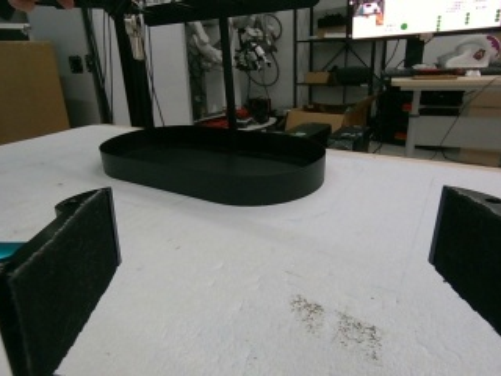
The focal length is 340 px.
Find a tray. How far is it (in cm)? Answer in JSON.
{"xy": [190, 171], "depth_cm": 32.8}
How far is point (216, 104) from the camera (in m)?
2.941
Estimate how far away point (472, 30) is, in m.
1.427
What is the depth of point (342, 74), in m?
2.757
